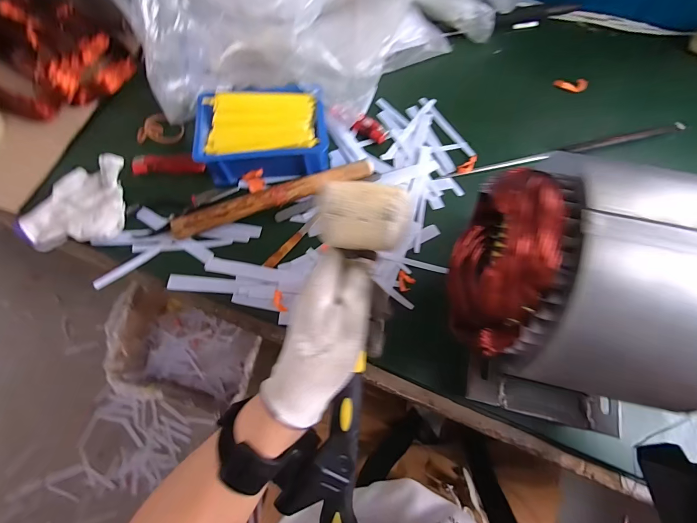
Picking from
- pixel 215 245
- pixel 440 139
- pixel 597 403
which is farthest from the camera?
pixel 440 139

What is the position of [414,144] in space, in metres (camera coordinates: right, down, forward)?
(0.085, -0.150, 0.424)

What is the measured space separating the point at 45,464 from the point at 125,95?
1258 mm

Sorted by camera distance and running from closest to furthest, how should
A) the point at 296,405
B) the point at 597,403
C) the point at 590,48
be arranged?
the point at 296,405 < the point at 597,403 < the point at 590,48

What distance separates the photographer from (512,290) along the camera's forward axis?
0.184 m

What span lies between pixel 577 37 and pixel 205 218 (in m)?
0.583

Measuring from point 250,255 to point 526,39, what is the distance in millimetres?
492

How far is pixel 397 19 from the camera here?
44.0 centimetres

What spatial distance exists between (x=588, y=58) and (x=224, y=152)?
0.523 meters

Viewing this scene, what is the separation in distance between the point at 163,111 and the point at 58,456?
1292 mm

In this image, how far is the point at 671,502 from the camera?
245mm

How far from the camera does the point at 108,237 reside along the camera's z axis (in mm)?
374

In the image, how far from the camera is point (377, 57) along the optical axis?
1.437 feet

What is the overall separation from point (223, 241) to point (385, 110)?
0.273 meters

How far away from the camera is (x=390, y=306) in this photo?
0.356m

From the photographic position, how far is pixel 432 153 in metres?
0.419

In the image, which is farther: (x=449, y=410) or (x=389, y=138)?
(x=389, y=138)

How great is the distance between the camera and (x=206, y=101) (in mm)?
386

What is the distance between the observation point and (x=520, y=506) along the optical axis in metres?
0.463

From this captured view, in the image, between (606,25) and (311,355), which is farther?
(606,25)

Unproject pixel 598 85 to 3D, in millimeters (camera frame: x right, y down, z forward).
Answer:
(349, -245, 462)

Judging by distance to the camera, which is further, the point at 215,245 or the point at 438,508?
the point at 215,245

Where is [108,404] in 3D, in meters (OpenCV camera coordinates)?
(-0.776, 0.462, 1.070)
